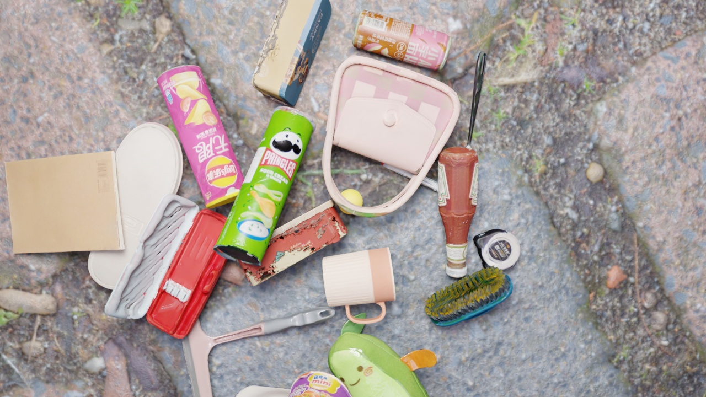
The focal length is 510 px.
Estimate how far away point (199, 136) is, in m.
0.742
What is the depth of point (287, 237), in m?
0.748
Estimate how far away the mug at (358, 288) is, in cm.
79.7
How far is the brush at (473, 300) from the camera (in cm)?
80.8
